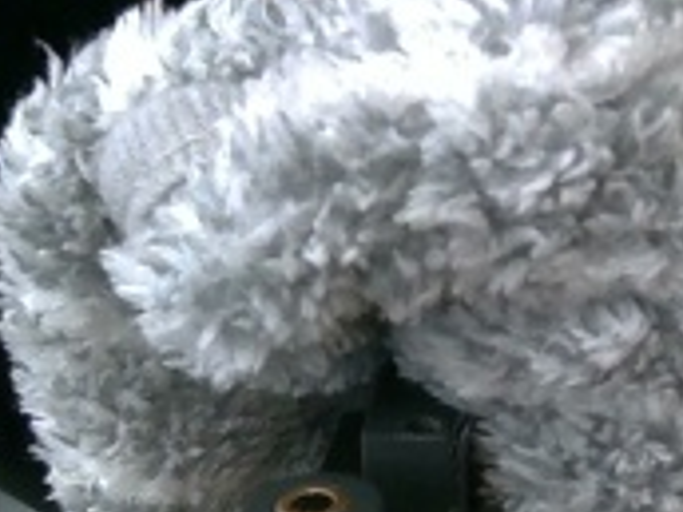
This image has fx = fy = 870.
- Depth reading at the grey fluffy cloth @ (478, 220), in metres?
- It's about 0.067 m away.
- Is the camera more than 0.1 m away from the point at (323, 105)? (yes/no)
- no
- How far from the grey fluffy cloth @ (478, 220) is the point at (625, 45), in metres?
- ~0.017 m
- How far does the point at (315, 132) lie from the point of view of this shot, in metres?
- 0.071 m.
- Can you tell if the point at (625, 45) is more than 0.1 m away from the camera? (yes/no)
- no
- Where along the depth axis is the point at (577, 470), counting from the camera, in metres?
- 0.073 m from the camera.
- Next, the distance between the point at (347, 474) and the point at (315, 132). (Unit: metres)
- Estimated: 0.030 m.
